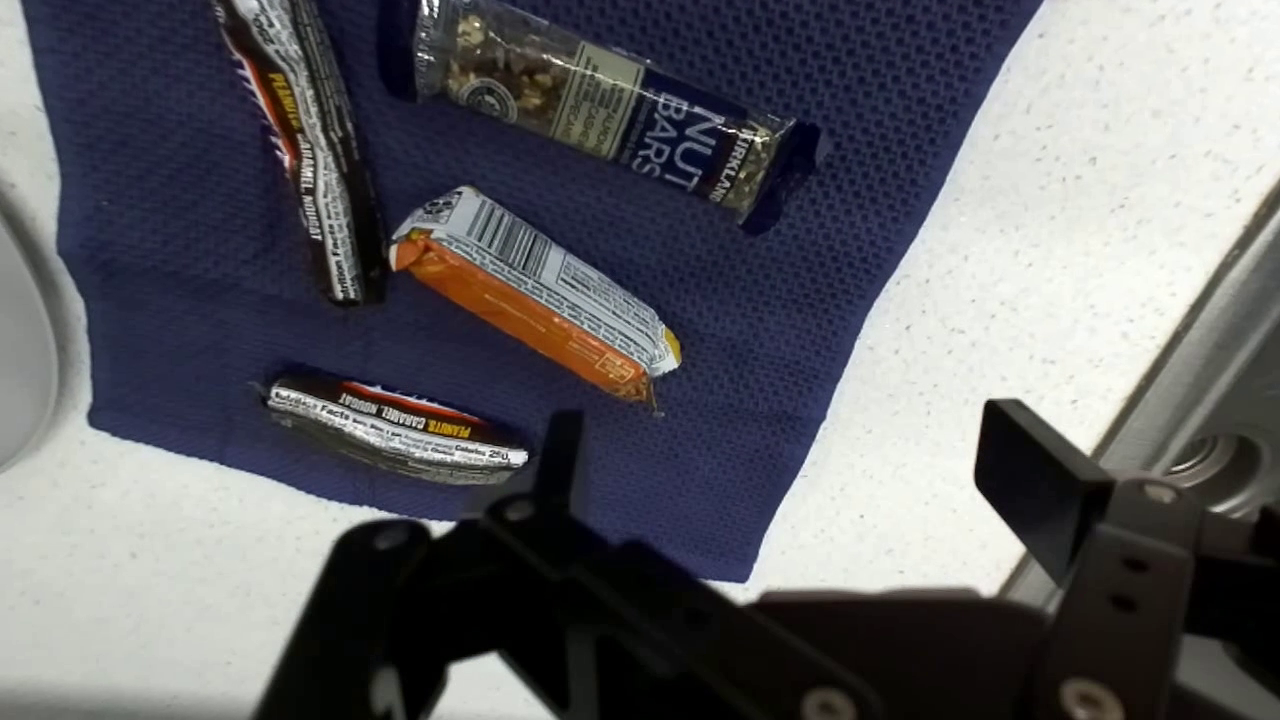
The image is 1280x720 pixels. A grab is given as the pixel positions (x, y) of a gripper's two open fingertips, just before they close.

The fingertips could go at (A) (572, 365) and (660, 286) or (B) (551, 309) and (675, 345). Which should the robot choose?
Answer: A

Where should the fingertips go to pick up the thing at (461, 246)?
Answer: [[513, 346], [592, 211]]

